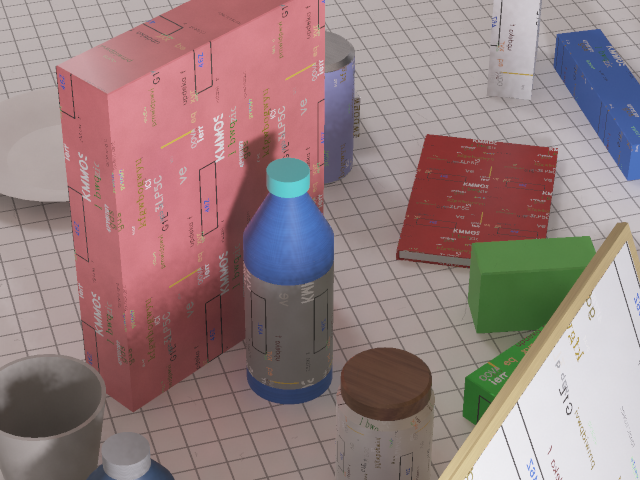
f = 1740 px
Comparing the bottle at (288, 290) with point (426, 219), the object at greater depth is point (426, 219).
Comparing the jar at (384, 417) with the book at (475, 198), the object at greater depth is the book.
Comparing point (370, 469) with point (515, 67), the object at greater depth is point (515, 67).
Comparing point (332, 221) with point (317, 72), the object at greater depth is point (332, 221).
